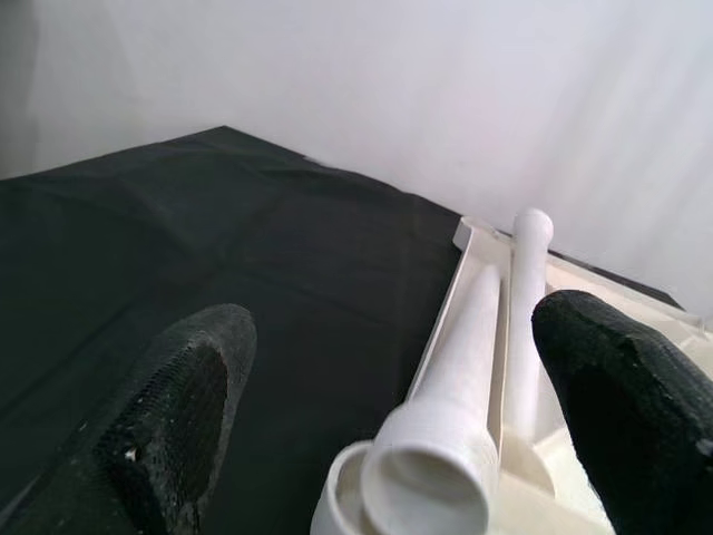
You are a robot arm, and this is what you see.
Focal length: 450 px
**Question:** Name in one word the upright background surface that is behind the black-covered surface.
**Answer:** Wall

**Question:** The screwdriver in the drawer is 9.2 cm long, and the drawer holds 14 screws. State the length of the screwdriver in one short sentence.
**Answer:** The screwdriver is 9.2 cm long.

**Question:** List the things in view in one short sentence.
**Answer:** There are white tubes, a white ribbed plastic piece, a black-covered surface, a pale wall and two dark gripper fingers.

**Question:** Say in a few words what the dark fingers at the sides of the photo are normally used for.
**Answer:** Gripping and holding objects

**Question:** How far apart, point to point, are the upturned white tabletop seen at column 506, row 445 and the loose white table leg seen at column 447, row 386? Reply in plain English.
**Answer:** roughly 5.1 cm

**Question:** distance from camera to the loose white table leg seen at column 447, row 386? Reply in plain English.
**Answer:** Somewhere near 22.6 cm.

